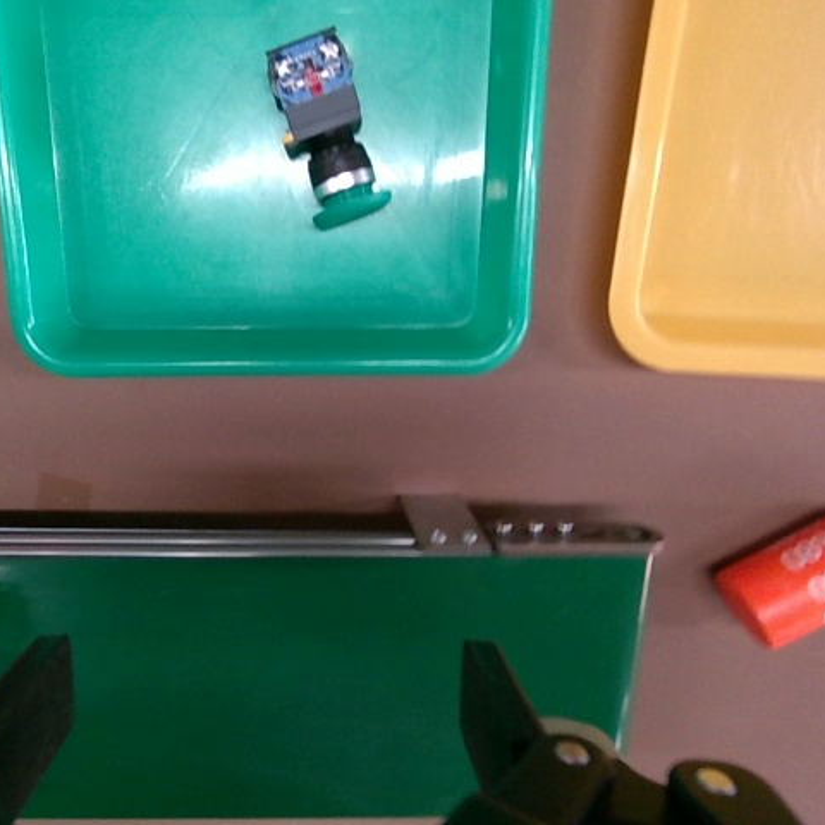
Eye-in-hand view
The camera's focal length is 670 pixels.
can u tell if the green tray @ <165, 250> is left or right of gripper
Left.

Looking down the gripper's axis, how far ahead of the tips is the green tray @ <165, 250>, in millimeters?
188 mm.

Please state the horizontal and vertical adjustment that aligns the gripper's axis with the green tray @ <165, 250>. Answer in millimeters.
Left 64 mm / up 123 mm.

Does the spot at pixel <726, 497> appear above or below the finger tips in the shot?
Above.

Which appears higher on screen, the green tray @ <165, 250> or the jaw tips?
The green tray @ <165, 250>.

